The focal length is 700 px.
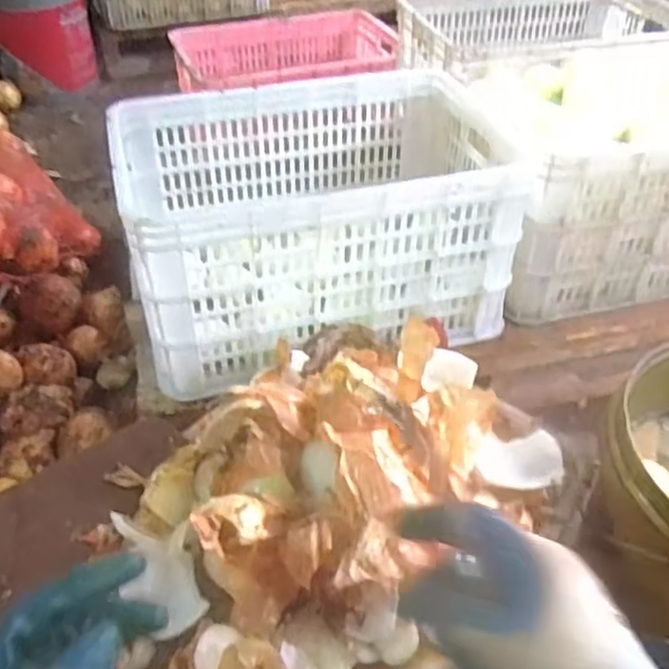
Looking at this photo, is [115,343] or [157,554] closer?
[157,554]

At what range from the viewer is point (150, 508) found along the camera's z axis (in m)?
0.626

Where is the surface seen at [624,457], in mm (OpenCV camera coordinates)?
(271, 115, 651)

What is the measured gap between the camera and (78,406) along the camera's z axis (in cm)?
111.1

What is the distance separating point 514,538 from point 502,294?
0.749m

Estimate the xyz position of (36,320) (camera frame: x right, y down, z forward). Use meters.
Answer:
(-0.536, -0.025, 1.253)

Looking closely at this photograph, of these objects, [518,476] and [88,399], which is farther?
[88,399]

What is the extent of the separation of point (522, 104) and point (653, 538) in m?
0.701

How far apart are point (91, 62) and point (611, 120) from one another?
162.5 cm

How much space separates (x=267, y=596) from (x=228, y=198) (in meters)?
0.755

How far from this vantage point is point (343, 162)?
1213 millimetres

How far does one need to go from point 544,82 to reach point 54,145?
4.638 ft

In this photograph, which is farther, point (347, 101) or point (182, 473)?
point (347, 101)

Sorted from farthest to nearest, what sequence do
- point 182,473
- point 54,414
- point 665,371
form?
point 54,414 → point 665,371 → point 182,473

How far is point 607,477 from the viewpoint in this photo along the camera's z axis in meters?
0.674

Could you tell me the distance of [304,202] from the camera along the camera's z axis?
815mm

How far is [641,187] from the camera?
0.975 meters

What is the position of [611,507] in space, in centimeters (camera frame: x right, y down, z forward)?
(26.9, 16.9, 67.8)

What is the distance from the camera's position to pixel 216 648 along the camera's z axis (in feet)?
1.762

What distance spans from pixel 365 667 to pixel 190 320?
0.478 m

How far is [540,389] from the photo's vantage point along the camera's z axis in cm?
118.1

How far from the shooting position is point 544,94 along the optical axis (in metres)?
1.104

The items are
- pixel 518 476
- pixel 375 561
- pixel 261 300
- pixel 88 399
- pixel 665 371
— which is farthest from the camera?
pixel 88 399
